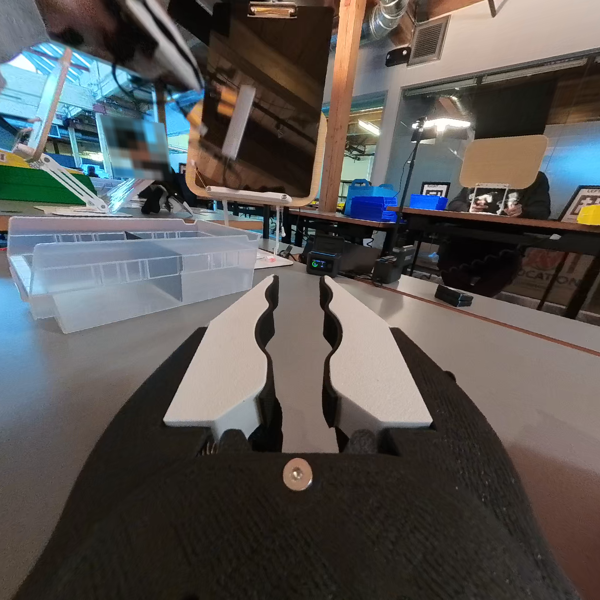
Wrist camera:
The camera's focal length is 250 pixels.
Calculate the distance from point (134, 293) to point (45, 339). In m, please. 0.094
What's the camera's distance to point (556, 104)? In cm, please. 264.5
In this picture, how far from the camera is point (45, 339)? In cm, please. 26.8
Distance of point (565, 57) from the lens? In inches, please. 97.0
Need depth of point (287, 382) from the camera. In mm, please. 242
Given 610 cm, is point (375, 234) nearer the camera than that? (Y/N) Y
